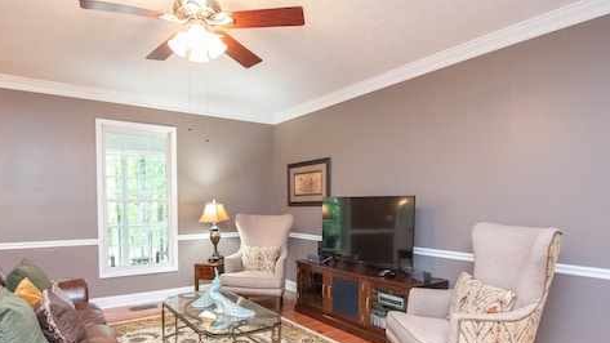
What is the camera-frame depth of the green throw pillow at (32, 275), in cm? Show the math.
Opposite edges: (4, 282), (52, 282)
Actual span parallel to the image plane ≈ 32.6 cm
Span in pixels = 52 − 4 = 48 px
Focal length ≈ 350 px
Distance from the camera = focal length × actual span ÷ span in pixels = 350 × 32.6 ÷ 48 = 237.7 cm
